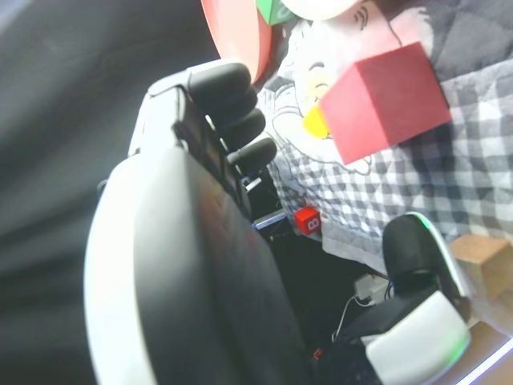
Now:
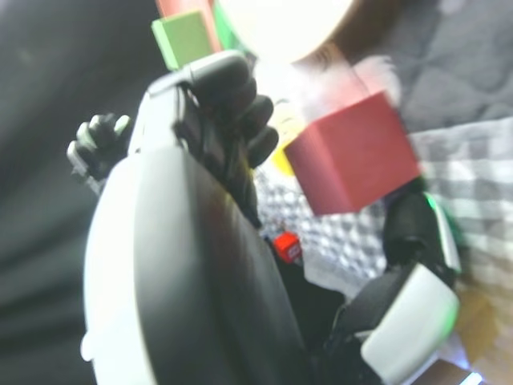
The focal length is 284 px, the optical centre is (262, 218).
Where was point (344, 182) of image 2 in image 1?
[379, 120]
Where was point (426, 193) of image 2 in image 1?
[454, 142]
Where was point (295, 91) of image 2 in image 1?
[328, 54]
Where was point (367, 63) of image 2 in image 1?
[403, 17]
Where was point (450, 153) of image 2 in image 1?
[479, 95]
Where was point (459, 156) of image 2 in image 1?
[487, 96]
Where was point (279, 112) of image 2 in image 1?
[312, 78]
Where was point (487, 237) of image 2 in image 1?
[511, 173]
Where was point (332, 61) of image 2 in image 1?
[369, 18]
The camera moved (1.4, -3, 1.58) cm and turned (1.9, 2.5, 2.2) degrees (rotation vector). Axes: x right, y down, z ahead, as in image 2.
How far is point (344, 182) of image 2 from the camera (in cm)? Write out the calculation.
In image 1: (379, 120)
Lens distortion: small
With the camera's turn undone = (379, 120) rotated by (-1.9, -2.5, -2.2) degrees = (360, 128)
Parallax in y = 128 - 182 = -54 px
Pixels from centre = 128 - 218 = -90 px
Depth = (focal length * move down - pixels from centre * move ahead) / parallax = (284 * (-3) - (-90) * 1.58) / (-54) = (-852 - (-142.2)) / (-54) = -709.8 / (-54) = 13.1 cm
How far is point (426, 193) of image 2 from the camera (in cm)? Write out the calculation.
In image 1: (454, 142)
Lens distortion: too large to triangulate
Estimated depth ≈ 13.7 cm
